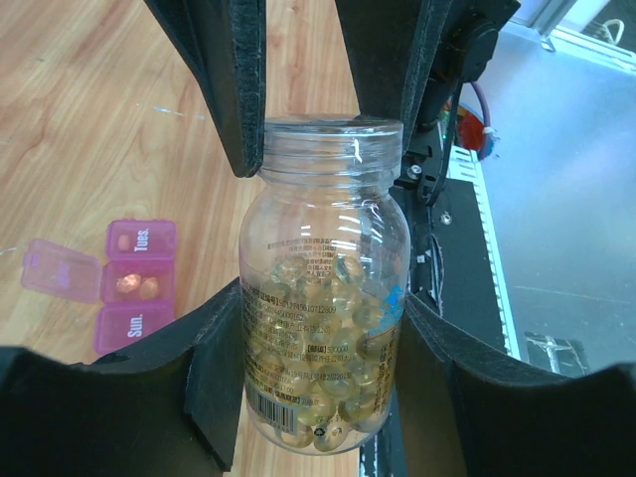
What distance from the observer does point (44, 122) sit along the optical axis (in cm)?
28.6

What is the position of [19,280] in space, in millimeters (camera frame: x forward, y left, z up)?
(228, 181, -23)

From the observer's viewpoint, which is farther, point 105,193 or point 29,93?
point 29,93

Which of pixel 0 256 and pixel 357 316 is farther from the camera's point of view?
pixel 0 256

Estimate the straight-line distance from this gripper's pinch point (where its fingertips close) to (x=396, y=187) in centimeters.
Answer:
22.4

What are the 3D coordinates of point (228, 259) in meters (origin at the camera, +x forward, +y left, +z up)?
(0.272, 0.067, -0.012)

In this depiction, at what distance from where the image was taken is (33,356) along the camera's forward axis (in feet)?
0.133

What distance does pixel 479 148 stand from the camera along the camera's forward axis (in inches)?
16.35

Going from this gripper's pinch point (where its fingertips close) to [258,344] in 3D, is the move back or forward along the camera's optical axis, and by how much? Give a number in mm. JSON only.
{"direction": "back", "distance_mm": 42}

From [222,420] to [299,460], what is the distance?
142 millimetres

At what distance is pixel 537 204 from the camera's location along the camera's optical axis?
393 millimetres

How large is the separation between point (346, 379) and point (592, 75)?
0.689m

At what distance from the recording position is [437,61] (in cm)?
30.5

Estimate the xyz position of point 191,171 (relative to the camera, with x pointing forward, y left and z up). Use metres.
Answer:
(0.300, 0.103, 0.055)

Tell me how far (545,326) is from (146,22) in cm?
45.6

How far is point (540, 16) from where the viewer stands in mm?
593

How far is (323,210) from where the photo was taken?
3.66 inches

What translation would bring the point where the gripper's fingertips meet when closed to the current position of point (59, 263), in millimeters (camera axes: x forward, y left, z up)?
(51, 138, 7)

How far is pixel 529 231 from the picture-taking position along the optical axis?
369mm

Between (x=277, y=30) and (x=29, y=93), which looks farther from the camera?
(x=277, y=30)

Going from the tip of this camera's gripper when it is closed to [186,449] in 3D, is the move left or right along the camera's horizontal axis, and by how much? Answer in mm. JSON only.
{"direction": "left", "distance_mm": 27}

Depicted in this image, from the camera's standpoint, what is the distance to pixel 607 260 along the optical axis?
1.243ft

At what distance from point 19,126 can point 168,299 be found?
0.178 metres

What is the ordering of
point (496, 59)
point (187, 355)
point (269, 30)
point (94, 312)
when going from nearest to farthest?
1. point (187, 355)
2. point (94, 312)
3. point (269, 30)
4. point (496, 59)

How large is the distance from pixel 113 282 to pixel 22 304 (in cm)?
5.1

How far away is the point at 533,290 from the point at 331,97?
0.262 metres

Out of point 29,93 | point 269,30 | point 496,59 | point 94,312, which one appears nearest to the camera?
point 94,312
